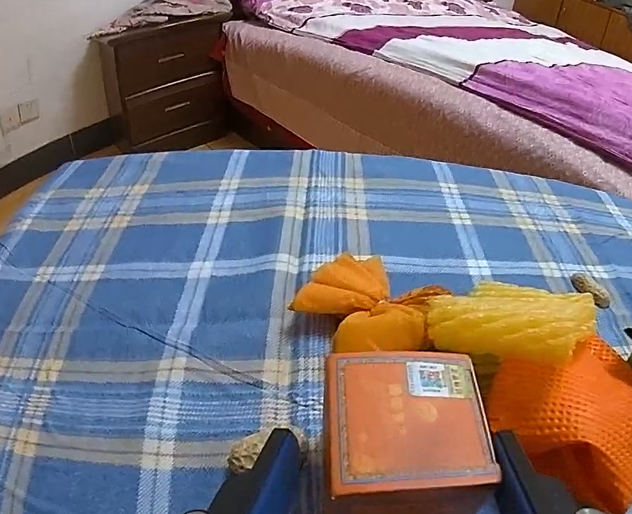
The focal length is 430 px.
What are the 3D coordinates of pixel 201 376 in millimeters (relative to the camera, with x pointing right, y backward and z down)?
(-50, -171, 48)

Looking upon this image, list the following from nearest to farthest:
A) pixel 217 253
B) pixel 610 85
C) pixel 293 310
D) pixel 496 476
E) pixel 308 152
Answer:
pixel 496 476
pixel 293 310
pixel 217 253
pixel 308 152
pixel 610 85

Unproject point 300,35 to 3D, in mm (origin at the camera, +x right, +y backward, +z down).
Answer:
(-76, -1215, -691)

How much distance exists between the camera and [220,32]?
4.648 ft

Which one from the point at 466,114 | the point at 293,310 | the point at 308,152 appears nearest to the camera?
the point at 293,310

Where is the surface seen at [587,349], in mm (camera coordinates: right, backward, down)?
(112, -148, 36)

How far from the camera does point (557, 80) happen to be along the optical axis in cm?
76.9

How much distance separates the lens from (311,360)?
0.178m

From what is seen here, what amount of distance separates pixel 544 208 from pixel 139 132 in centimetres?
147.9

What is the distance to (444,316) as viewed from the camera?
0.143 metres

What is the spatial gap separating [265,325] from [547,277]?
160 millimetres

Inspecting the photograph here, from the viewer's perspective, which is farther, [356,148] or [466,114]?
[356,148]

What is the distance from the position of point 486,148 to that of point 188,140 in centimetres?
118.7

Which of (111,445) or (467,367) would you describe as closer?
(467,367)

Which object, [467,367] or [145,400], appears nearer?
[467,367]

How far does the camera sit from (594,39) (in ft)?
7.476

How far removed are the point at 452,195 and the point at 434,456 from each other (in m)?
0.224

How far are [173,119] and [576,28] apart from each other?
2731 mm

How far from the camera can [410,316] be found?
0.162 meters

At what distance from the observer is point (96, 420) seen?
0.153 metres

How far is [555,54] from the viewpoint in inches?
47.97

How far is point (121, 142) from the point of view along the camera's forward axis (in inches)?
60.87

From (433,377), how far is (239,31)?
155.4 cm
